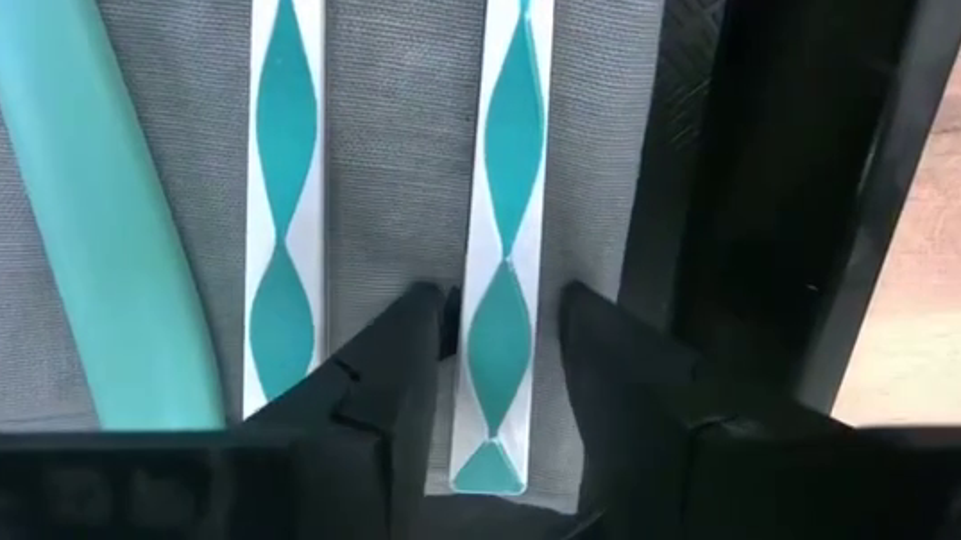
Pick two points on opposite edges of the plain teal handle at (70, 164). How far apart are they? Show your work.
Physical size: about 2.0 cm
Edge pixels: (21, 180), (146, 141)
Size in pixels = sqrt((146 - 21)^2 + (180 - 141)^2) = 131 px
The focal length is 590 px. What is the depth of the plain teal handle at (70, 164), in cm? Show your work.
Distance from the camera = focal length * physical size / size in pixels = 590 * 2.0 / 131 = 9.0 cm
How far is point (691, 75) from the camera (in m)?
0.09
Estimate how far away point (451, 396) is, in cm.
10.7
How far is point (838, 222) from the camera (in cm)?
8.7
